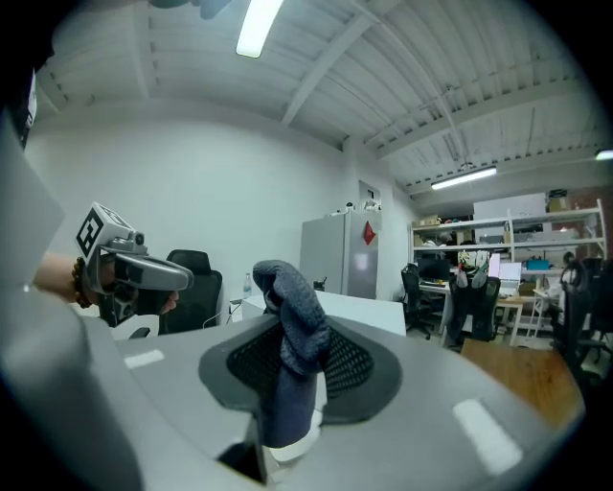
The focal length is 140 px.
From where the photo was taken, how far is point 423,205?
9.482 ft

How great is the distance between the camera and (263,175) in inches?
52.62

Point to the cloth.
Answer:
(292, 335)

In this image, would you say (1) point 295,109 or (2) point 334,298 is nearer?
(2) point 334,298

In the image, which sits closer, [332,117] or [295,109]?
[295,109]

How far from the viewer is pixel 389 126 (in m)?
1.45

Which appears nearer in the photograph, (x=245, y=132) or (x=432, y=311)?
(x=245, y=132)

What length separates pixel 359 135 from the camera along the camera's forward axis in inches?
69.08

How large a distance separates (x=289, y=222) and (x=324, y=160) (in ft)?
3.25

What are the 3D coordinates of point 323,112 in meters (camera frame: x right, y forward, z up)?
(0.219, 1.435, 1.645)

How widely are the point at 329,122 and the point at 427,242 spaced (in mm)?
2844

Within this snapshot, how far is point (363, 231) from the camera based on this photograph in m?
1.09

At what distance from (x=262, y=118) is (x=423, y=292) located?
3.52m

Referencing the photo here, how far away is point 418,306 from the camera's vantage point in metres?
1.70

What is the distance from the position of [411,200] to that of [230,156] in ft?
12.68

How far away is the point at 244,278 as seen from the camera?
3.997 ft

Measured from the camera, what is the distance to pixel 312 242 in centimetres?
126.4

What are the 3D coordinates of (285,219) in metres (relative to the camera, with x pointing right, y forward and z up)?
(-0.201, 1.437, 0.253)
